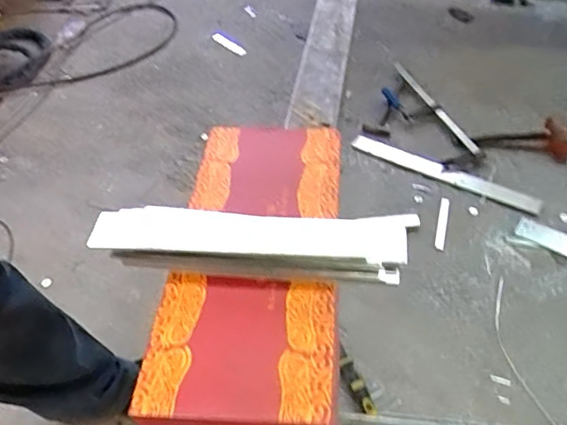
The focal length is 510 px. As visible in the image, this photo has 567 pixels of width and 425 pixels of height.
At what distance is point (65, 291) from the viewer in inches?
43.65

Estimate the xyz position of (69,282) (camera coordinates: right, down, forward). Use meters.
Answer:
(-0.461, 0.151, 1.129)

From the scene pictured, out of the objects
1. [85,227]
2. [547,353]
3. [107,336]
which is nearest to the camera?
[547,353]

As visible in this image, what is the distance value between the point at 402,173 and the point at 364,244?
34.83 inches

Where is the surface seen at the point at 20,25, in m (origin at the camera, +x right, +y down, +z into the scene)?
(-0.936, -0.668, 1.878)

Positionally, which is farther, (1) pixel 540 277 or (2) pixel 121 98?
(2) pixel 121 98

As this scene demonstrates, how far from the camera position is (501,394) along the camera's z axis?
90.4cm

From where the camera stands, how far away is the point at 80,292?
43.86 inches

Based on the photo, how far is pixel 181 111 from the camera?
1.513 m

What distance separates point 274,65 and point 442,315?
983 millimetres

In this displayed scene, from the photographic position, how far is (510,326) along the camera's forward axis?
3.273ft

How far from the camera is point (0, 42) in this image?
177.5cm

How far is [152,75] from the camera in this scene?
166.9 cm

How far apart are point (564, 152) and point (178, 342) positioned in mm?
1285

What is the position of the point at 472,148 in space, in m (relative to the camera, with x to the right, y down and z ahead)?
(0.498, -0.167, 1.308)

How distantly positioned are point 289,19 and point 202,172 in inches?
54.46

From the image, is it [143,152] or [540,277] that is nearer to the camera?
[540,277]

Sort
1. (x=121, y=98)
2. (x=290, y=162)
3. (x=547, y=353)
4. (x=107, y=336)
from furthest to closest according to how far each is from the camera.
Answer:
(x=121, y=98)
(x=107, y=336)
(x=547, y=353)
(x=290, y=162)

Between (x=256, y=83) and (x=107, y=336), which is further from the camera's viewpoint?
(x=256, y=83)

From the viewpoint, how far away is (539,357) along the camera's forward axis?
94.0 cm

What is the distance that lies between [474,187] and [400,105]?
0.353m

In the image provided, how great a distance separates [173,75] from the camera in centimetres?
163.9

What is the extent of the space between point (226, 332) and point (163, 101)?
125.1cm
